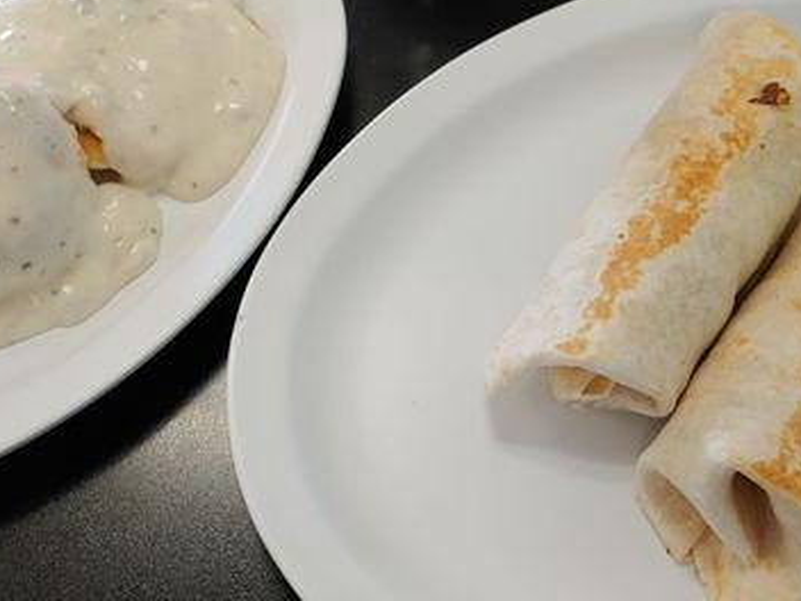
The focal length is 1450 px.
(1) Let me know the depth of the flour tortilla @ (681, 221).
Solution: 40.0 cm
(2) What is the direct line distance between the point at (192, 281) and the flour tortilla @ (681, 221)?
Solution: 13.9 cm
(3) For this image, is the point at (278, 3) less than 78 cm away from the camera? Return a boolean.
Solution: True
